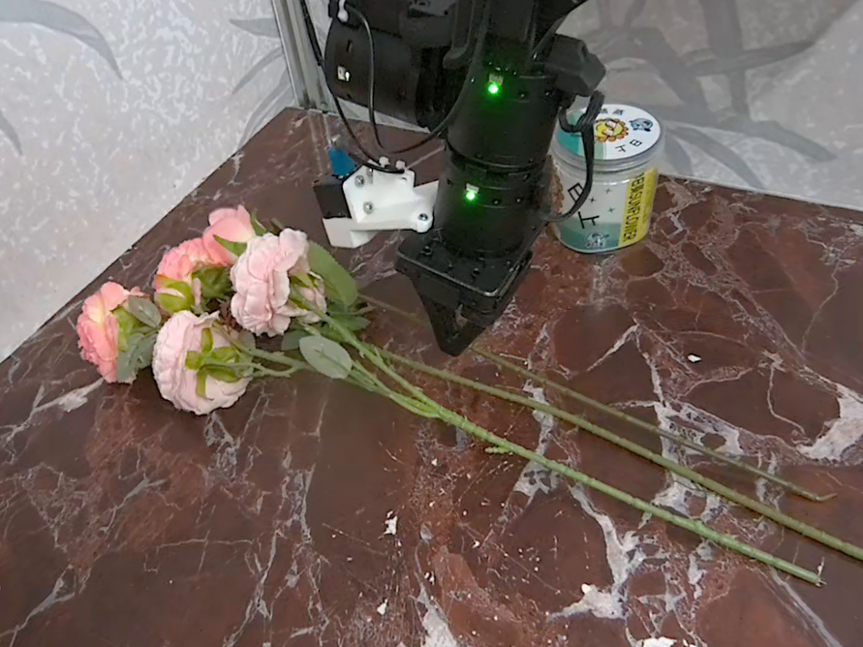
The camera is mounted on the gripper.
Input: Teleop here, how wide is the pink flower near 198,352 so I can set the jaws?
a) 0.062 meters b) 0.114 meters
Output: a) 0.062 meters
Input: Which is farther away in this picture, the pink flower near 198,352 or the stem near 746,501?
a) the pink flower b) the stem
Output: a) the pink flower
